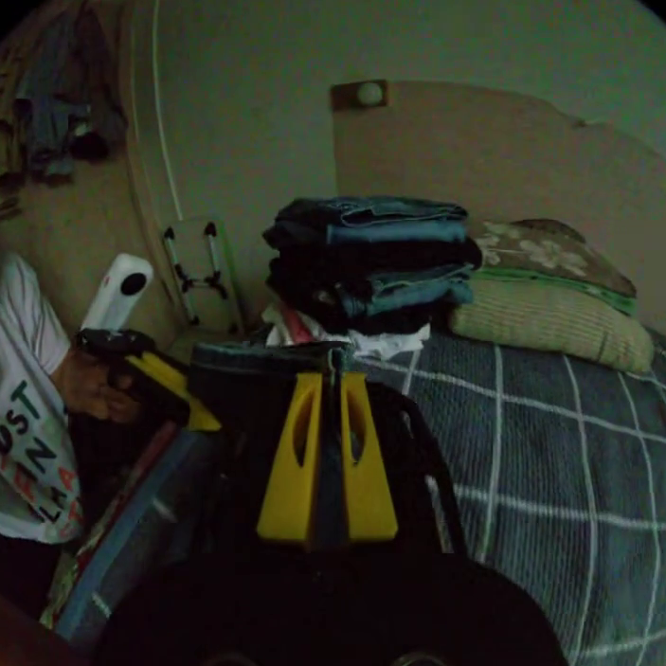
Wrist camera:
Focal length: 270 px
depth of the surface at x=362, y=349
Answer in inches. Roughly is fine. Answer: 21
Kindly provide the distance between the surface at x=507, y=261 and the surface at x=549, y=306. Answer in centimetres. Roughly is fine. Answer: 14
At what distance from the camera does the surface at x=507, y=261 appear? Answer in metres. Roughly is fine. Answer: 0.53
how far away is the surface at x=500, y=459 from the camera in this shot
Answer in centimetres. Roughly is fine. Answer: 33
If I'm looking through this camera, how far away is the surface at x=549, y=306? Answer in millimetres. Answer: 453
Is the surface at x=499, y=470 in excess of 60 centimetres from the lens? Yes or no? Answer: no
